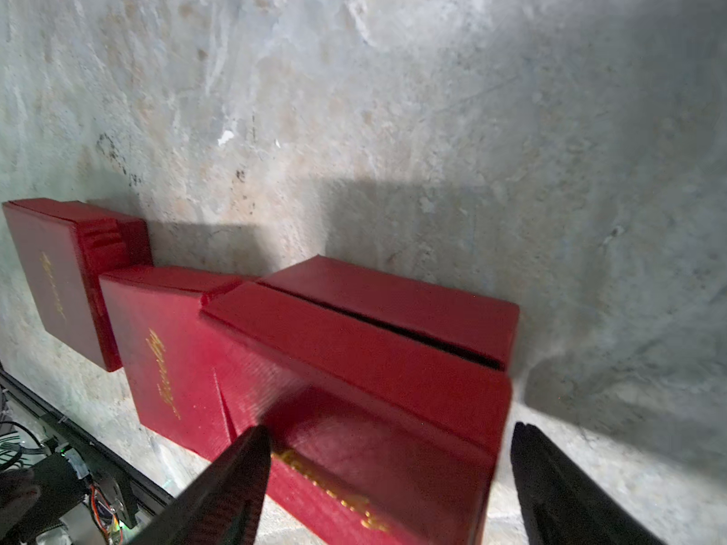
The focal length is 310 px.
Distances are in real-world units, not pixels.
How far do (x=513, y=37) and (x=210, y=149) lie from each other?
134 millimetres

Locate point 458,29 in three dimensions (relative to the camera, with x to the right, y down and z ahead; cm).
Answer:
(2.8, -6.5, 8.6)

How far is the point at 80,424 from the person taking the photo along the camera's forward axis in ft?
1.260

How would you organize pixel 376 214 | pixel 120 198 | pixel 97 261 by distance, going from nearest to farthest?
pixel 376 214
pixel 97 261
pixel 120 198

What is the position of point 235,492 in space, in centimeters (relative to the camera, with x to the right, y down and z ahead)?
(-3.0, 4.8, 7.5)

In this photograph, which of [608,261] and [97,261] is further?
[97,261]

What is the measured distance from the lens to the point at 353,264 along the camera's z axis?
0.125 metres

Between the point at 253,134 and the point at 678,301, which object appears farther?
the point at 253,134

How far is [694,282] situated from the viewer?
0.237 feet

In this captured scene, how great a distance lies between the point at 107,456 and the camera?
1.165ft

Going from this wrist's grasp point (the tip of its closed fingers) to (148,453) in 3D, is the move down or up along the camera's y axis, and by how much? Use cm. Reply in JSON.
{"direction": "down", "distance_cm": 10.5}

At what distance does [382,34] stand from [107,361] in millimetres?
216

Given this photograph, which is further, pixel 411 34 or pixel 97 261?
pixel 97 261

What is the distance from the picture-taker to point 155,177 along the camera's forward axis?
7.04 inches

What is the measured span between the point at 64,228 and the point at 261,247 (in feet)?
0.357

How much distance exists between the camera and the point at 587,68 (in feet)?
0.240

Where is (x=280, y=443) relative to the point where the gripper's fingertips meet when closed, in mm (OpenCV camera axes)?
(-32, -2, -2)

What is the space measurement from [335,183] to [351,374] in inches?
2.80

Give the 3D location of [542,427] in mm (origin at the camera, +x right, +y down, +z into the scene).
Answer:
(62, 50, 102)

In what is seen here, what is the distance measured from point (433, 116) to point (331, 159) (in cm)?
4.1

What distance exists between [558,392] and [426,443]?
0.059m

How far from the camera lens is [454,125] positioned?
0.093 m

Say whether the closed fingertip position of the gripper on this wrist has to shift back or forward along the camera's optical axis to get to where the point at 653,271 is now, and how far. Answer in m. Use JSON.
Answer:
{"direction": "back", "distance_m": 0.019}

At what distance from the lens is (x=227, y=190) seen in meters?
0.152

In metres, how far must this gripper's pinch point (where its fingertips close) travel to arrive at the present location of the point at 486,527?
0.070

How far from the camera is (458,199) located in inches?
3.84

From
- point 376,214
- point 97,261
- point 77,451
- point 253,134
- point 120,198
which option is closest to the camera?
point 376,214
